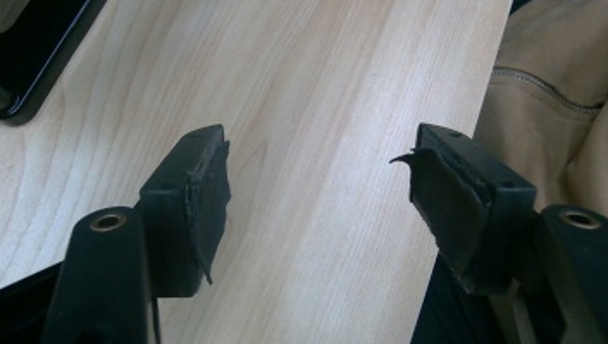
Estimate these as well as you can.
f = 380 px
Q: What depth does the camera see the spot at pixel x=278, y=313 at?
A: 0.215 meters
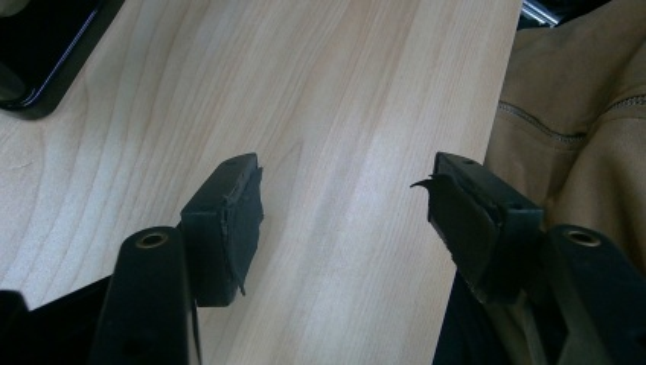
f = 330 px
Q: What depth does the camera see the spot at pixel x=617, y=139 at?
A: 0.201 meters
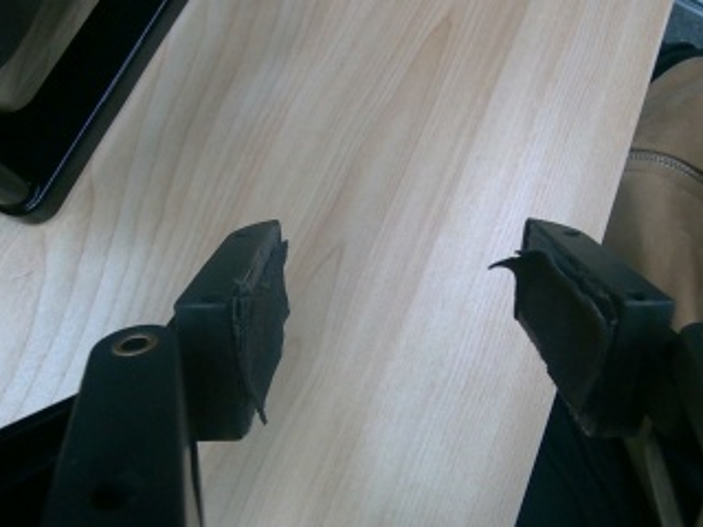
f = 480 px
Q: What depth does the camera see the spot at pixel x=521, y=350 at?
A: 0.234 meters
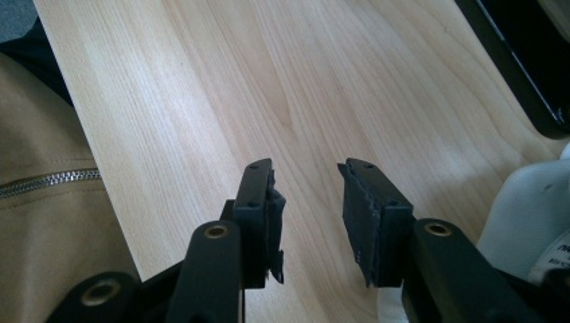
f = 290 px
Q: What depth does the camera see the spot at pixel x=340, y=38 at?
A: 0.183 meters
